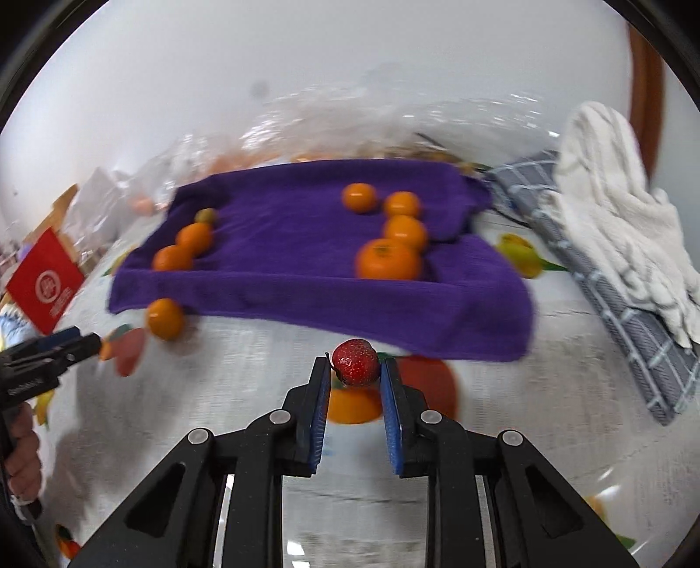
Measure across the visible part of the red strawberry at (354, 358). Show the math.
Actual span ≈ 2.2 cm
Endpoints: (350, 339), (360, 387)
Apparent span = √((360 − 350)² + (387 − 339)²) = 49 px
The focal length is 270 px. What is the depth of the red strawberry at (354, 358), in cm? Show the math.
Distance = focal length × actual span ÷ apparent span = 270 × 2.2 ÷ 49 = 12.1 cm
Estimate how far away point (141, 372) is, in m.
0.164
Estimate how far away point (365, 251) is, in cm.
17.5
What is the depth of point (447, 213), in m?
0.223
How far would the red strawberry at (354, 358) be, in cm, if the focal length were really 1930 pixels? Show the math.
Distance = focal length × actual span ÷ apparent span = 1930 × 2.2 ÷ 49 = 86.7 cm
